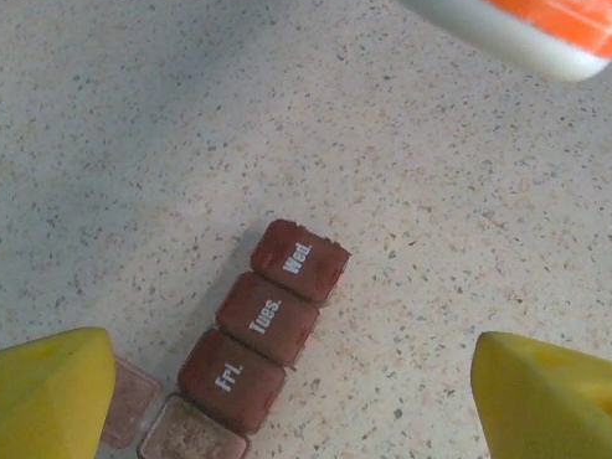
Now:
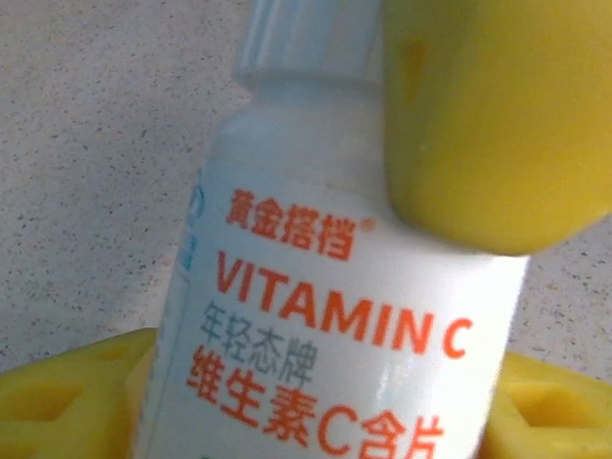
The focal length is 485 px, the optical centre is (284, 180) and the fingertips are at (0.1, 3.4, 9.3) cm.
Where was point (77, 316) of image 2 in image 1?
[135, 194]
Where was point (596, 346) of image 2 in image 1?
out of view
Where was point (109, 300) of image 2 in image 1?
[172, 181]
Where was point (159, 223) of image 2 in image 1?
[233, 102]
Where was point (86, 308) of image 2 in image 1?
[145, 186]
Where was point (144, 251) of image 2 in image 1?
[214, 130]
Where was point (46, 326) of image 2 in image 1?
[101, 201]
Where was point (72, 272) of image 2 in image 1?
[131, 145]
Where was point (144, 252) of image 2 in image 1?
[214, 132]
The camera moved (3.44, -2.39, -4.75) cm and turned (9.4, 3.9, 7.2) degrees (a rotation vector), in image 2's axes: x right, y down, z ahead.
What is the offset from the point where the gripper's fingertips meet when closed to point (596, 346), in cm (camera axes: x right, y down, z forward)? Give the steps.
Same point in image 1: out of view, so can't triangulate
Depth ≈ 26.5 cm
Right of the camera ≈ 17.3 cm
Down from the camera ≈ 9.2 cm
Offset = (right, down, depth) - fingertips = (17.3, 9.2, 26.5) - (0.1, 3.4, 9.3) = (17.2, 5.8, 17.2) cm
Would closing now pinch that exact spot? no
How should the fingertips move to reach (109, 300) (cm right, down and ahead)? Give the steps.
Same point in image 1: (172, 181)
Lens distortion: small
Without the rotation = (172, 181) rotated by (-9.4, -3.9, -7.2) degrees = (141, 279)
Shift in x = 141 - 109 = 32 px
Pixels from centre = 141 - 284 = -143 px
Depth = (focal length * move right - pixels from centre * move ahead) / shift = (485 * 3.44 - (-143) * (-4.75)) / 32 = (1668.4 - 679.25) / 32 = 989.15 / 32 = 30.9 cm
Right of the camera = (x - centre x) * depth / focal length = (109 - 284) * 30.9 / 485 = -11.1 cm
Down from the camera = (y - centre y) * depth / focal length = (300 - 180) * 30.9 / 485 = 7.6 cm
Offset = (right, down, depth) - fingertips = (-11.1, 7.6, 30.9) - (0.1, 3.4, 9.3) = (-11.2, 4.2, 21.6) cm
Would closing now pinch that exact spot? no
